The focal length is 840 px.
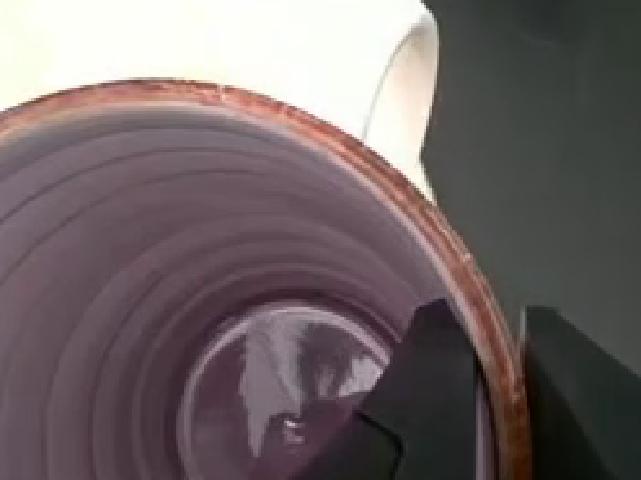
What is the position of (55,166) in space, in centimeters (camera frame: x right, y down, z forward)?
(-3.4, -1.0, 11.1)

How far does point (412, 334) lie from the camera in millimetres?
98

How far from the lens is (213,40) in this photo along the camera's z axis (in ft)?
0.838

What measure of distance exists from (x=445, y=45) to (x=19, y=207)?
31.2 cm

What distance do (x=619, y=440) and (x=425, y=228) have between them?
0.106 feet

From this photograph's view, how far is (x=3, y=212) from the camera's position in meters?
0.117

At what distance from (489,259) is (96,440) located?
0.254 meters

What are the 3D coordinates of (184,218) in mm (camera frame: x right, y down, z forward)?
(-21, -4, 134)

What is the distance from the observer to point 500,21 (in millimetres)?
396

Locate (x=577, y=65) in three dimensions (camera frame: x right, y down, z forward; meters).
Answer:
(0.122, -0.083, 0.384)

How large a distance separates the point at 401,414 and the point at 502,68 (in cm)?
34.0

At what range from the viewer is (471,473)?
0.215ft

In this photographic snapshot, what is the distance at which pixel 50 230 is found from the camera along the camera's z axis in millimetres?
125

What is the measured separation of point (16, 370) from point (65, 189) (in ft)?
0.108

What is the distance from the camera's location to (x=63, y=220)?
0.408 ft

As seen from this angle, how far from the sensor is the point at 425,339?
9.4 cm

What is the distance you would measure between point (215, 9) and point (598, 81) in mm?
204

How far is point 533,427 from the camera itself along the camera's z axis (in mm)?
87
